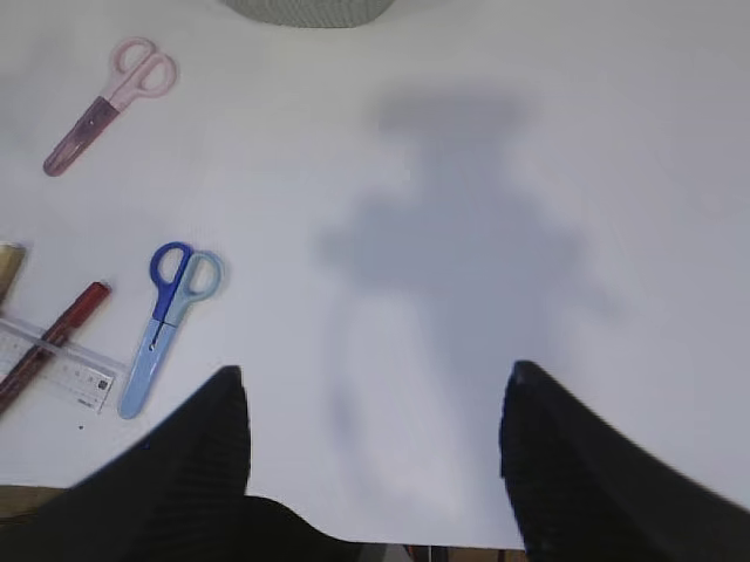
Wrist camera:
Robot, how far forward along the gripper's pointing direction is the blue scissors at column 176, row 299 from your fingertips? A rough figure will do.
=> 25 centimetres
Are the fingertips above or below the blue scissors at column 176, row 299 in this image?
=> Below
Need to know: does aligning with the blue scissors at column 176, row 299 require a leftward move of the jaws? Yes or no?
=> Yes
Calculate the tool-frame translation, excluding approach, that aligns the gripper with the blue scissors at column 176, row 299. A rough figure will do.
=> 13 centimetres to the left and 11 centimetres down
